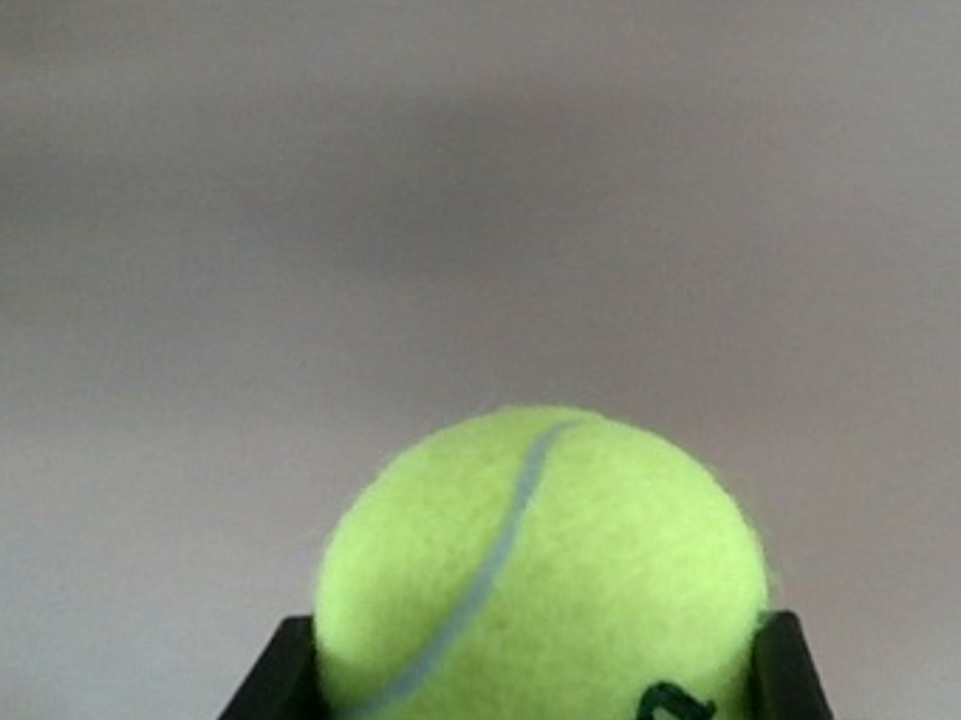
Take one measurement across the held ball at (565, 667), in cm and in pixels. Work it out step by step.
Physical size ≈ 5.3 cm
Opposite edges: (320, 667), (747, 667)
Size in the image = 747 - 320 = 427 px
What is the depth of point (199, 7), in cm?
39.5
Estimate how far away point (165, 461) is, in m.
0.506
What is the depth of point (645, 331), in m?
0.424
